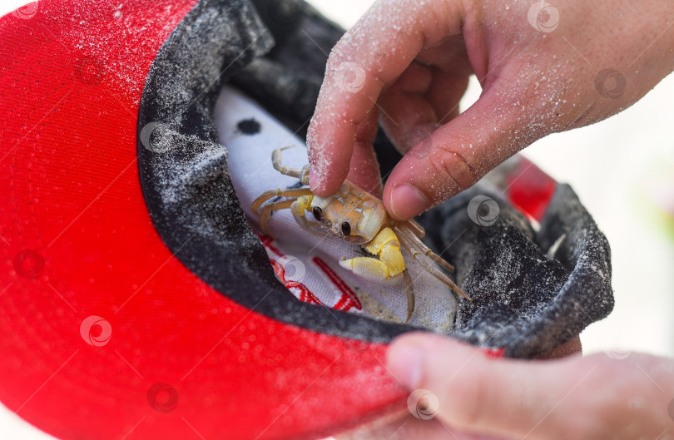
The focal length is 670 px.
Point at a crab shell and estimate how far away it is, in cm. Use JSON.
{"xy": [352, 213], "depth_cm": 23.4}
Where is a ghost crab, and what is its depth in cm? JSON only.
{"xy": [355, 228], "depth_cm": 23.3}
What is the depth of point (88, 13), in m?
0.23
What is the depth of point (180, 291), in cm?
18.9
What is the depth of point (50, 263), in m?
0.19
